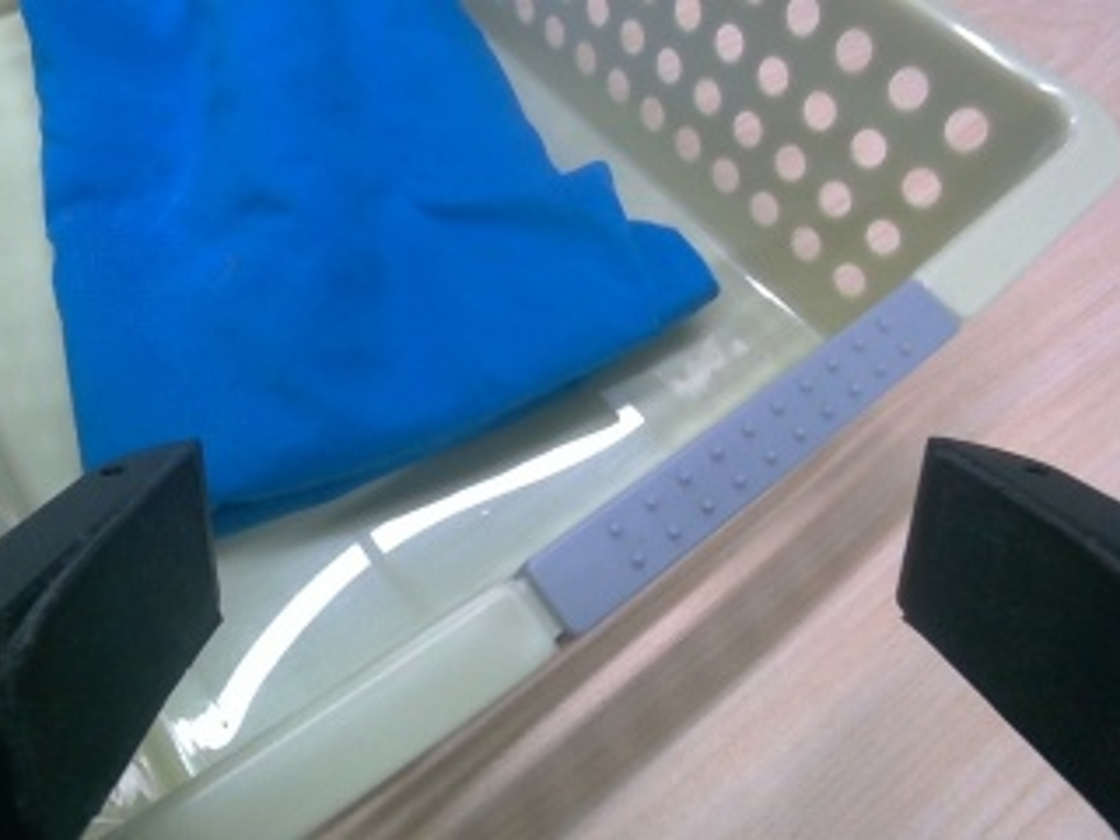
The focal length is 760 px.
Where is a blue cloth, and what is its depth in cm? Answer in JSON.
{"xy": [348, 278], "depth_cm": 17.7}
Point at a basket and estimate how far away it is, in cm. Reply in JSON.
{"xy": [862, 155], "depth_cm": 17.6}
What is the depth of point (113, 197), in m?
0.207
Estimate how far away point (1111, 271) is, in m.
0.235
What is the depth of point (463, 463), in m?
0.185
